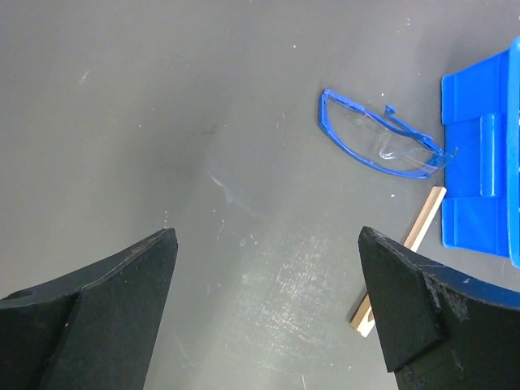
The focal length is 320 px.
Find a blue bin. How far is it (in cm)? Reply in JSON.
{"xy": [481, 95], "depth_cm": 29.6}
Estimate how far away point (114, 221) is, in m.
0.272
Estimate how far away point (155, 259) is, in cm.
12.3
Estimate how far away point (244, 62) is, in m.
0.296
